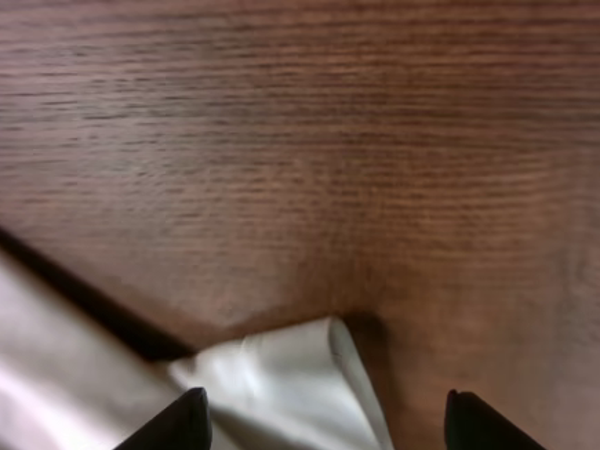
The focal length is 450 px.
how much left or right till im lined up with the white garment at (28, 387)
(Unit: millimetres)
Something like 89 millimetres left.

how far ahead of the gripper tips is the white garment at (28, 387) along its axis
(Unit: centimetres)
Around 2.7 centimetres forward.

